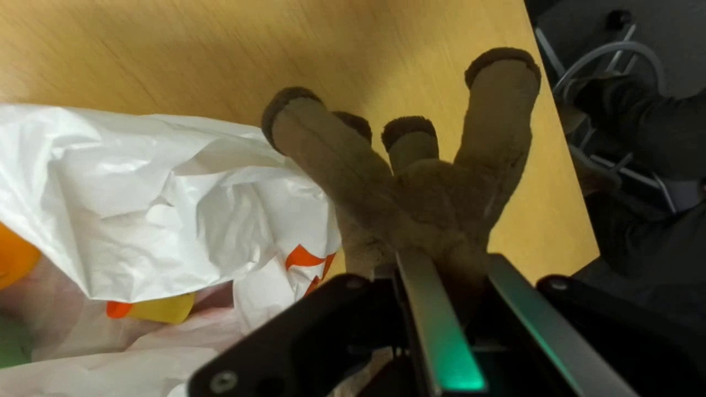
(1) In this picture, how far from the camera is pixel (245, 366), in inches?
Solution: 3.3
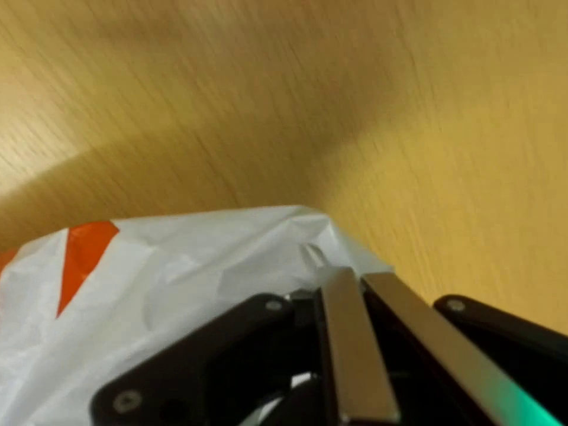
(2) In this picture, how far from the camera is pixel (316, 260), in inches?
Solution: 6.2
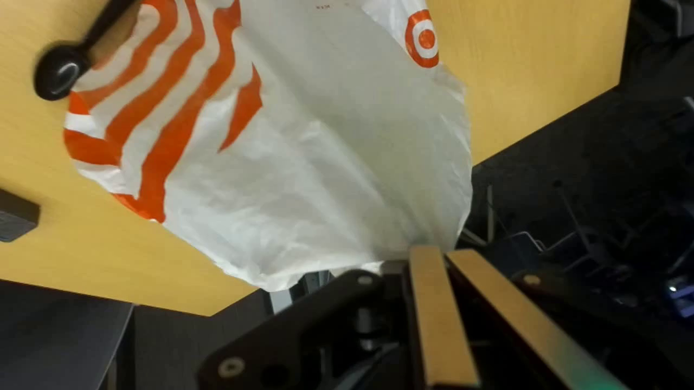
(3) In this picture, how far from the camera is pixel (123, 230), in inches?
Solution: 21.7
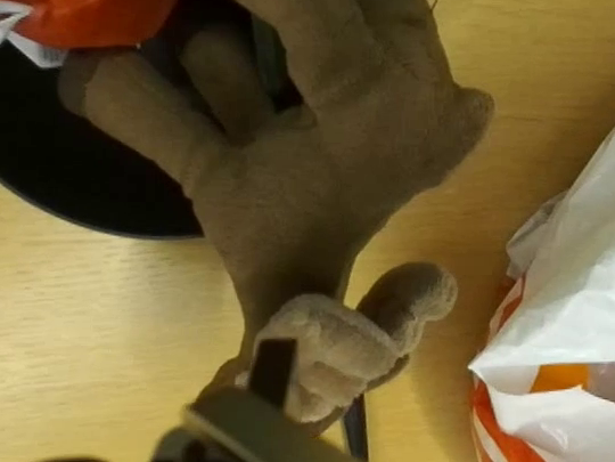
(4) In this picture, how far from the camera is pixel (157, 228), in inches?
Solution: 13.1
